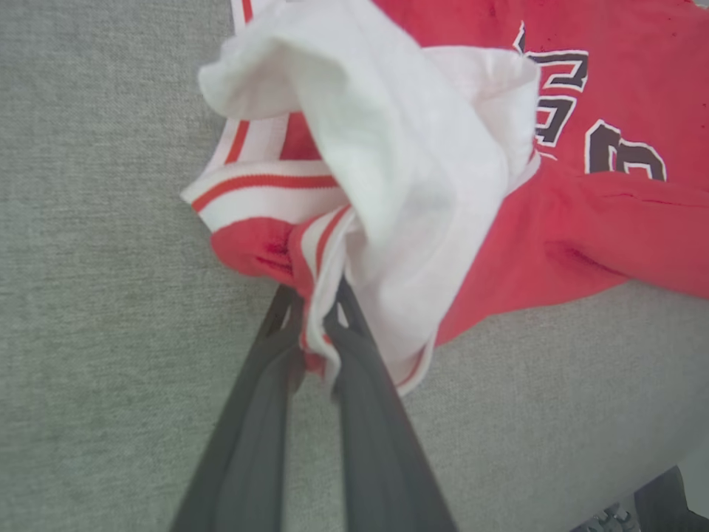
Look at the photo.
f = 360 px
Of the spot at 489,285 and the spot at 40,325, which lies nearer to the camera? Answer: Closer: the spot at 40,325
Of the spot at 171,372 and the spot at 548,268, which lies nearer to the camera? Answer: Closer: the spot at 171,372
Of the spot at 172,289 and the spot at 499,490, which lies nearer to the camera? Answer: Closer: the spot at 172,289
What's the camera depth reading for the spot at 537,332? A rough figure will do. Answer: The camera is 196 millimetres from the spot at 537,332.
